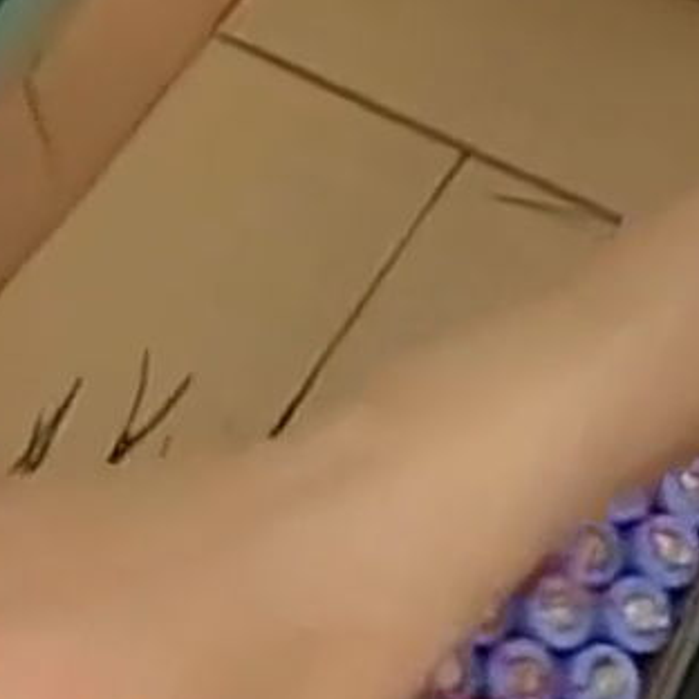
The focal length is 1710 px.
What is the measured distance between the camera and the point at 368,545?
311 mm

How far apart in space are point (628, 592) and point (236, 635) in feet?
0.512

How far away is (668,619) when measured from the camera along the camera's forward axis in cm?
42.2

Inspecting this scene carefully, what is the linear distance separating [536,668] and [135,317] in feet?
0.762

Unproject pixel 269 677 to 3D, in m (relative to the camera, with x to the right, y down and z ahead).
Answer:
(-0.014, 0.055, 0.294)

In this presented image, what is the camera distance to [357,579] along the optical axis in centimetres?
30.7

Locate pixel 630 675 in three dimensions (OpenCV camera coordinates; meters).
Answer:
(0.066, 0.077, 0.415)

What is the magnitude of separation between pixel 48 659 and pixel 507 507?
0.092 metres

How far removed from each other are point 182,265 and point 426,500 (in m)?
0.284

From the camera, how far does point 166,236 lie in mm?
586

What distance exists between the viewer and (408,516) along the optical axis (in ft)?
1.038

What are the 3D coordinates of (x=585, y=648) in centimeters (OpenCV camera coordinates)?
(5.6, 7.1, 41.5)

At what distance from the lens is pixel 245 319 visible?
0.590 m

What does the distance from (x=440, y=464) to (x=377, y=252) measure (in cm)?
26.4

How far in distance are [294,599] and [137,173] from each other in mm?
305

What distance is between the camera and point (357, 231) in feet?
1.906

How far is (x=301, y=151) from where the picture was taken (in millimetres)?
577

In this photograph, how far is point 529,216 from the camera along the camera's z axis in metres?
0.552
